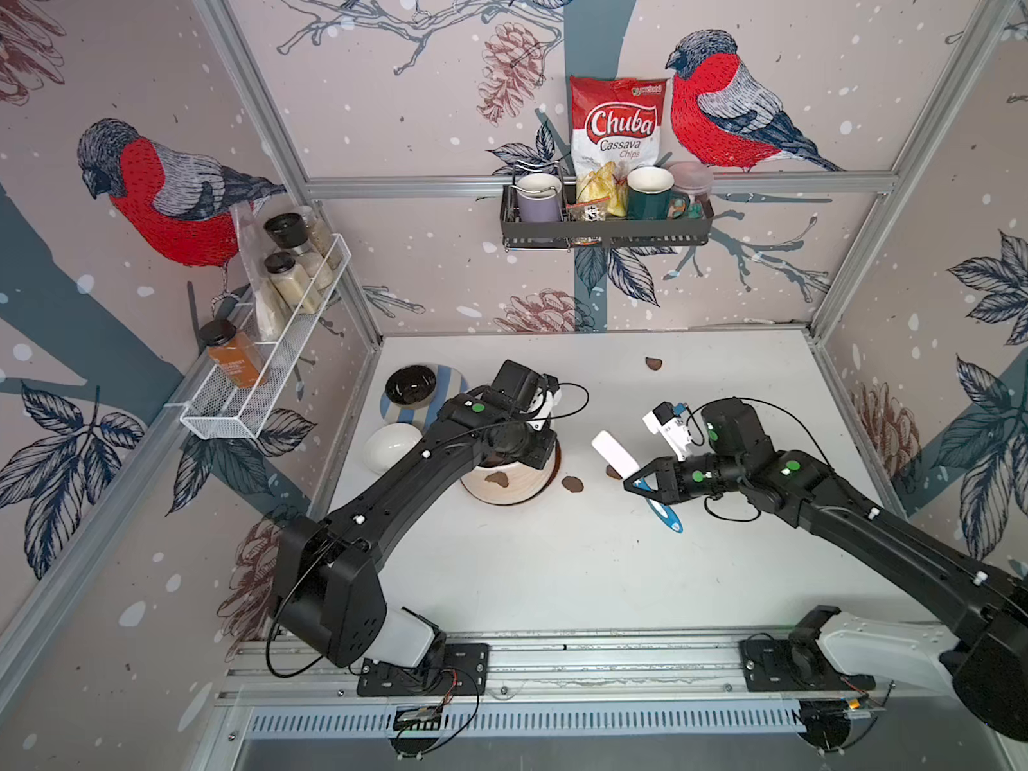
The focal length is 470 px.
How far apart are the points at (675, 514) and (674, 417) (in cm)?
14.4
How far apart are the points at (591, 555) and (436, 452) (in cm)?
46.5
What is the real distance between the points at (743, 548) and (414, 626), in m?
0.59
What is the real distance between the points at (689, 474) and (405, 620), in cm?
41.2
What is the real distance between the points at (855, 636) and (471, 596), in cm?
59.0
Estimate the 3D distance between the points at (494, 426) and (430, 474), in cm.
10.2
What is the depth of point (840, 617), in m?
0.65
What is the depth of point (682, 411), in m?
0.71
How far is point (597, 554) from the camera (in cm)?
87.6
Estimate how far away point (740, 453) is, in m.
0.59
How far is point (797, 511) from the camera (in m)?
0.54
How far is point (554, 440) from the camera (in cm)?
73.5
